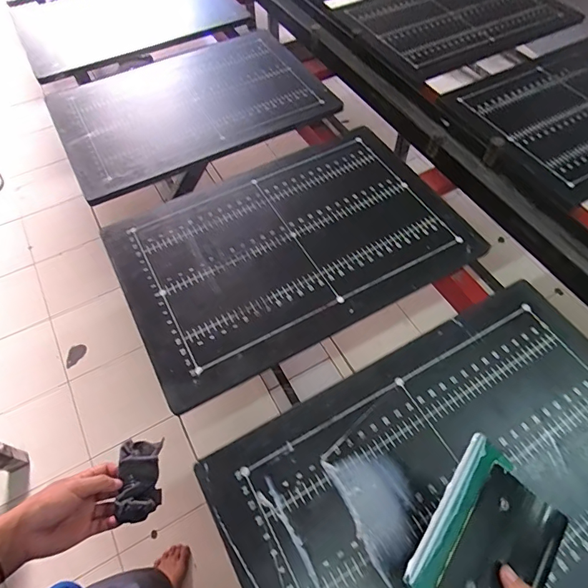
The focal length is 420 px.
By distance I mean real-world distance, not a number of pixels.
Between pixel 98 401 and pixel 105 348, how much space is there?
215mm

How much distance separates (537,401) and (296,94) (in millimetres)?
832

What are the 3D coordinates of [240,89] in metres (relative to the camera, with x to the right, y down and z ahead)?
(-0.132, -0.504, 1.039)

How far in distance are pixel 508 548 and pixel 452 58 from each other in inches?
44.51

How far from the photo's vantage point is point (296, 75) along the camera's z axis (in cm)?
106.0

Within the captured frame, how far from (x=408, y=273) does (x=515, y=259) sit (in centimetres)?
138.6

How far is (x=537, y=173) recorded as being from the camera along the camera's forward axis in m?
0.822

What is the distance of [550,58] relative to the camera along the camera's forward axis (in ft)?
3.590

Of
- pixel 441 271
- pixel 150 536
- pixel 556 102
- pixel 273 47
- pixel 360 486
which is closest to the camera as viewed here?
pixel 360 486

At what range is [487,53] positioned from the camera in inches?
45.22

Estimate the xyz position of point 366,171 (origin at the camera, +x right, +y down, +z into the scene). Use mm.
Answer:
(149, -252, 864)

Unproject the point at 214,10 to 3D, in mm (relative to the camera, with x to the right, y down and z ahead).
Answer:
(-343, -1222, 1815)

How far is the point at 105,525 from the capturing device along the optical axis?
0.547 m

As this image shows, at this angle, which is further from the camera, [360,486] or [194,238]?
[194,238]

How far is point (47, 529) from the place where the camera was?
48.6cm

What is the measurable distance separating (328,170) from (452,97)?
40.7 cm

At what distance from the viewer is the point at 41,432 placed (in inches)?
65.05

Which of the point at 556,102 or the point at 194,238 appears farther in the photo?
the point at 556,102

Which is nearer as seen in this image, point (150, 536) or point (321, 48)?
point (321, 48)

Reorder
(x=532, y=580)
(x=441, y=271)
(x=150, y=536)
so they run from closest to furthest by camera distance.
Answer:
(x=532, y=580) < (x=441, y=271) < (x=150, y=536)

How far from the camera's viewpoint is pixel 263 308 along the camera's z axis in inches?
27.45

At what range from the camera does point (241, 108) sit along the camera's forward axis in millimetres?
1001

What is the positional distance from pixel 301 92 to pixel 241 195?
0.350 meters
